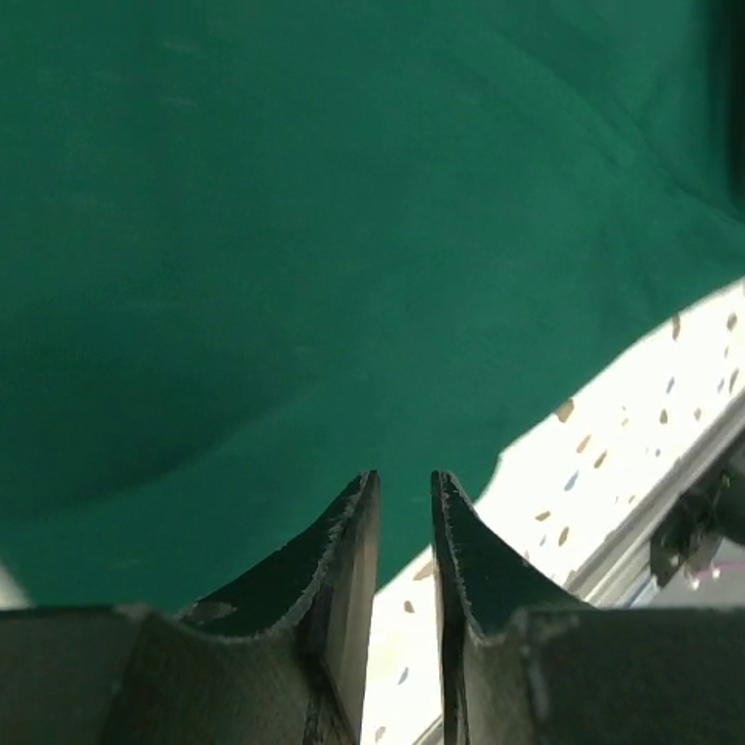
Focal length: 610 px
quick check: the cloth at pixel column 272, row 249 left or right of the tool tip
Use a full sentence. Answer: Relative to my fingers, the cloth at pixel column 272, row 249 is on my left.
Distance the end effector must still advance to come level with the cloth at pixel column 272, row 249? Use a full sentence. Answer: The approach-axis offset between the TCP and the cloth at pixel column 272, row 249 is 0.084 m.
